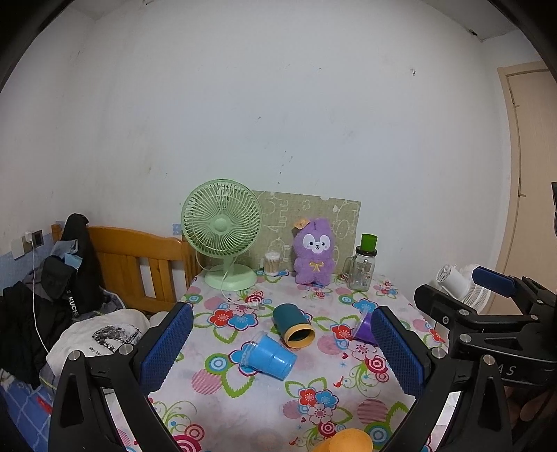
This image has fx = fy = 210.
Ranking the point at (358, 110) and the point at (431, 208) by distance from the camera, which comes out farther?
point at (431, 208)
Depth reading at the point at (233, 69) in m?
0.586
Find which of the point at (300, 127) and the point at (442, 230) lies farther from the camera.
point at (442, 230)
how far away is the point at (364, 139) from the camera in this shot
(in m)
0.681
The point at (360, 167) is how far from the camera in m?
0.710
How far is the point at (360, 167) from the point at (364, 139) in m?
0.108
